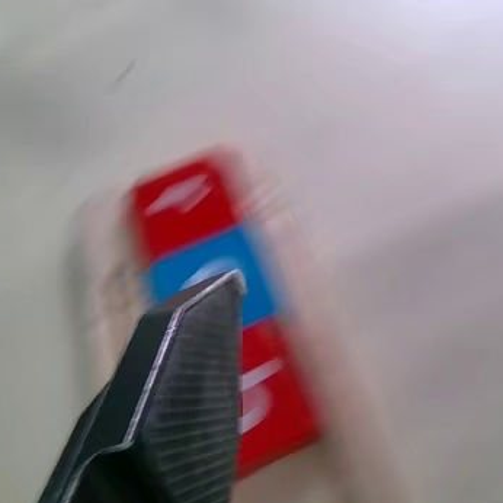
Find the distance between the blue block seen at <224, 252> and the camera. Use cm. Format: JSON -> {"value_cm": 14.6}
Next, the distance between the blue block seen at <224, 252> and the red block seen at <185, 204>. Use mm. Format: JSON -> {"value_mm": 20}
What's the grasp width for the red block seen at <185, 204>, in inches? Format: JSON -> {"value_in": 1.2}
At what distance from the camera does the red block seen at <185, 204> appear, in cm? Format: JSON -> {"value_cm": 15.4}
